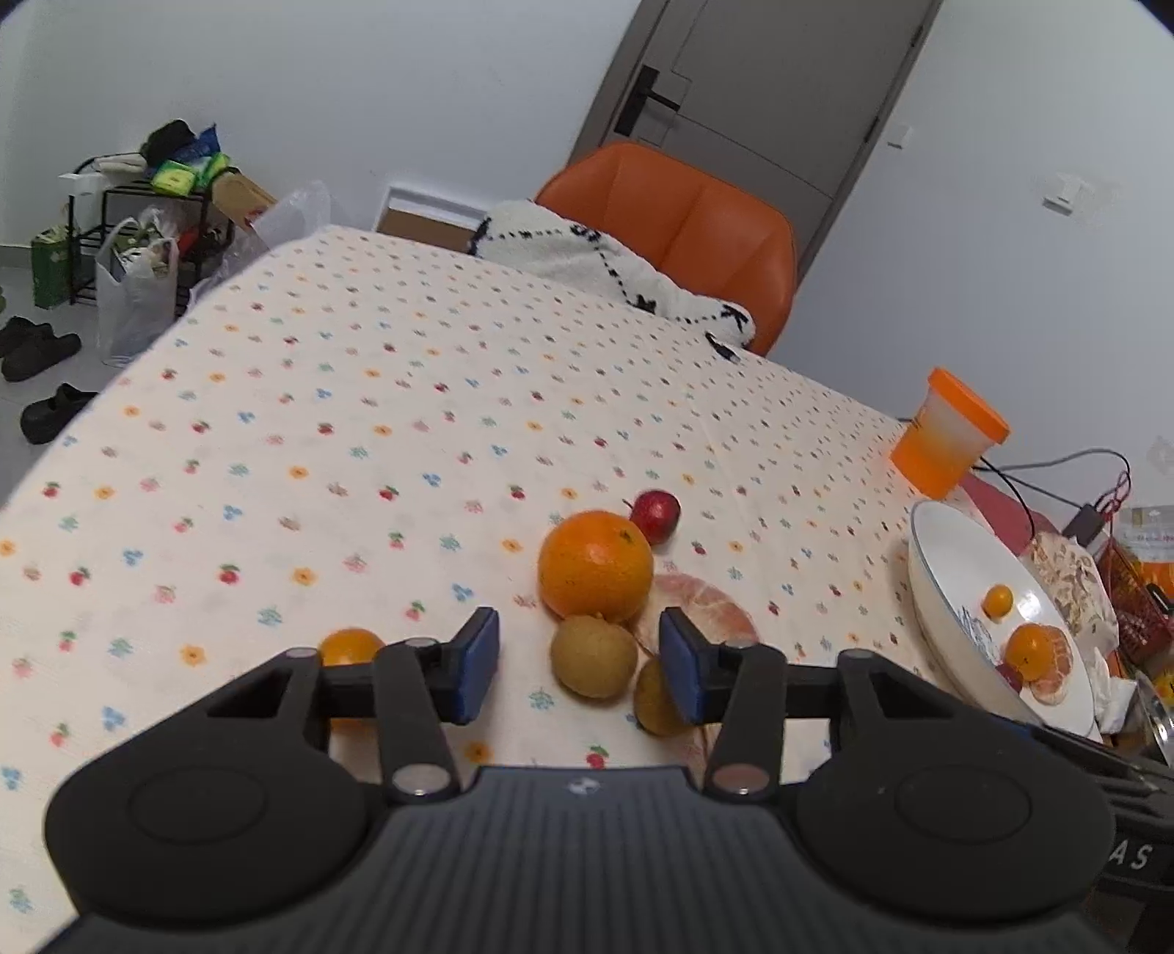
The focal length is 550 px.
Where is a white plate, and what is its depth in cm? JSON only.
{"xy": [955, 558], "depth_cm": 33.6}
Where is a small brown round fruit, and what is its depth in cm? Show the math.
Position in the image: (593, 654)
Endpoints: (551, 642), (632, 673)
Size in the image = √((632 - 551)² + (673 - 642)²) = 87 px
Physical size ≈ 2.7 cm
Depth = focal length · physical size / size in the image = 550 · 2.7 / 87 = 17.1 cm
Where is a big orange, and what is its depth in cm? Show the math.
Position in the image: (596, 558)
Endpoints: (538, 559), (652, 571)
Size in the image = √((652 - 538)² + (571 - 559)²) = 115 px
Physical size ≈ 3.9 cm
Depth = focal length · physical size / size in the image = 550 · 3.9 / 115 = 18.7 cm
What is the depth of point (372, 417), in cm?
23.3
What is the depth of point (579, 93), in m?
1.26
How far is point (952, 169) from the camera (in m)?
1.04
